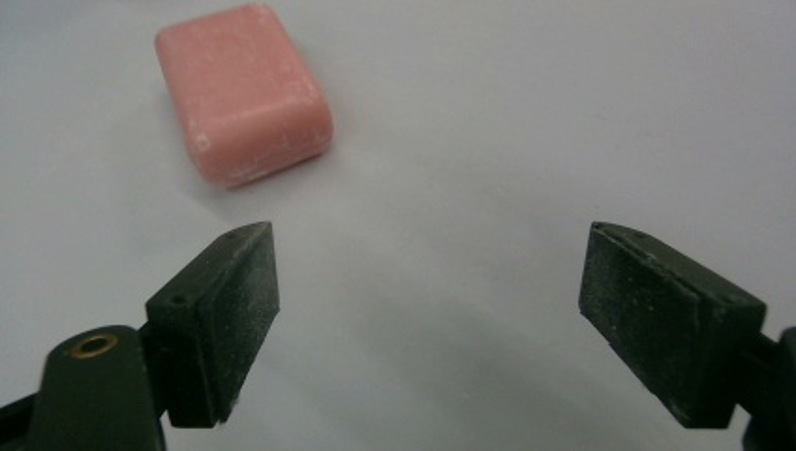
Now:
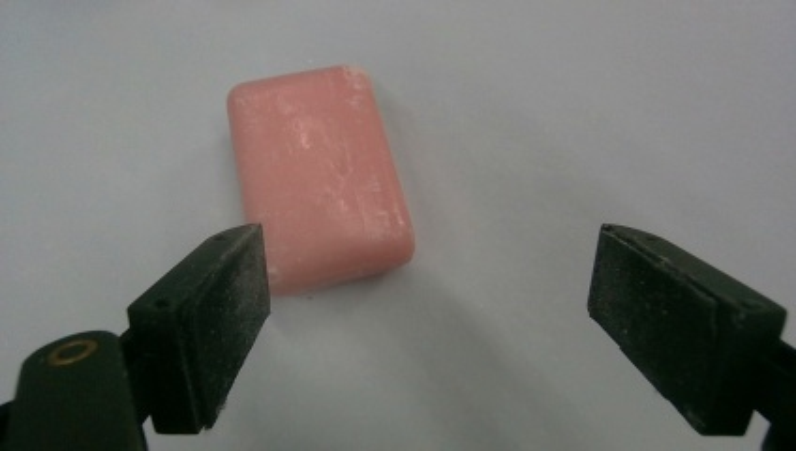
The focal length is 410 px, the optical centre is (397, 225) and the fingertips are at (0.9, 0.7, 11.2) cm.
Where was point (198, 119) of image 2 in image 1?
[137, 86]
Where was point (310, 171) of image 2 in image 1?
[227, 68]
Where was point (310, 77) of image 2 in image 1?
[222, 14]
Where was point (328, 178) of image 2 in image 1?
[243, 69]
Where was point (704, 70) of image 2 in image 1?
out of view
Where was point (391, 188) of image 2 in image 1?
[299, 67]
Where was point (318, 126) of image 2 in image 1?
[230, 40]
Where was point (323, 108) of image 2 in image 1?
[234, 28]
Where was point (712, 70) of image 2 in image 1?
out of view
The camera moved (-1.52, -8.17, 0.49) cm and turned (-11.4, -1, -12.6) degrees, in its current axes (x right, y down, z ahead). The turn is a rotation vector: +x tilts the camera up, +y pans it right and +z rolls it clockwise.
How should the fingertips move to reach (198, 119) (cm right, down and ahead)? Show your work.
In image 1: (137, 86)
Lens distortion: small
Corrected for the turn = (137, 86) rotated by (11.4, 1, 12.6) degrees = (169, -71)
Parallax in y = -71 − 119 = -190 px
Pixels from centre = -71 − 225 = -296 px
Depth = (focal length × move down − pixels from centre × move ahead) / parallax = (410 × (-8.17) − (-296) × 0.49) / (-190) = (-3349.7 − (-145.04)) / (-190) = -3204.66 / (-190) = 16.9 cm
Right of the camera = (x − centre x) × depth / focal length = (198 − 397) × 16.9 / 410 = -8.2 cm
Down from the camera = (y − centre y) × depth / focal length = (119 − 225) × 16.9 / 410 = -4.4 cm
Offset = (right, down, depth) − fingertips = (-8.2, -4.4, 16.9) − (0.9, 0.7, 11.2) = (-9.1, -5.1, 5.7) cm
Would the fingertips close on that exact spot? no
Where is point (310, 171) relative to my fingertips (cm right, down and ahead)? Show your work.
In image 1: (227, 68)
Lens distortion: small
Corrected for the turn = (227, 68) rotated by (11.4, 1, 12.6) degrees = (268, -71)
Parallax in y = -71 − 171 = -242 px
Pixels from centre = -71 − 225 = -296 px
Depth = (focal length × move down − pixels from centre × move ahead) / parallax = (410 × (-8.17) − (-296) × 0.49) / (-242) = (-3349.7 − (-145.04)) / (-242) = -3204.66 / (-242) = 13.2 cm
Right of the camera = (x − centre x) × depth / focal length = (310 − 397) × 13.2 / 410 = -2.8 cm
Down from the camera = (y − centre y) × depth / focal length = (171 − 225) × 13.2 / 410 = -1.7 cm
Offset = (right, down, depth) − fingertips = (-2.8, -1.7, 13.2) − (0.9, 0.7, 11.2) = (-3.7, -2.4, 2.0) cm
Would the fingertips close on that exact spot? no
